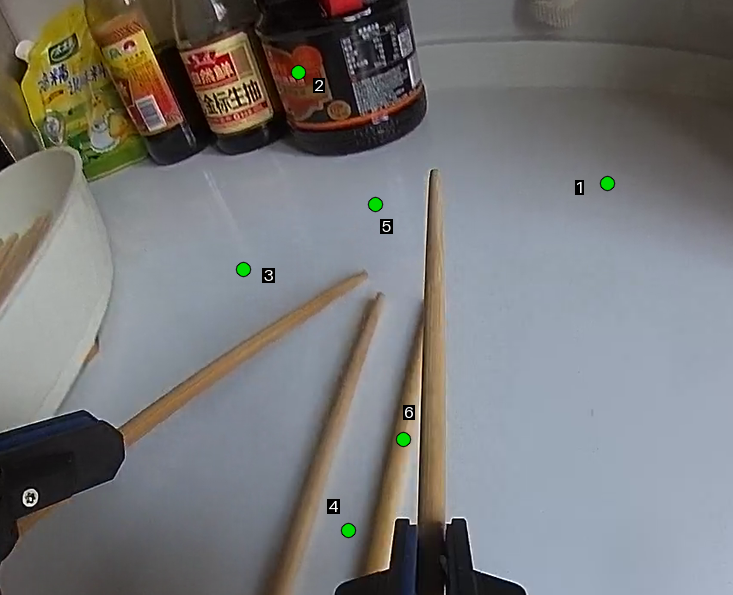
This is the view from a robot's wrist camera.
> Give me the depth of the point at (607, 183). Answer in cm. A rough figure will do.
29
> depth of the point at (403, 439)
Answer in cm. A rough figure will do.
20
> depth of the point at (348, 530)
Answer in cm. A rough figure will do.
18
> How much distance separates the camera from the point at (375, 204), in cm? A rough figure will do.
31
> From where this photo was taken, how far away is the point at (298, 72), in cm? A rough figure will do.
32
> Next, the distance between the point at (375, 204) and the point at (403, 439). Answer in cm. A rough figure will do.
16
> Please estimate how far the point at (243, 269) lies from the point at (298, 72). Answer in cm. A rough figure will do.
13
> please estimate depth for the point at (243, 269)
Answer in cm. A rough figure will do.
30
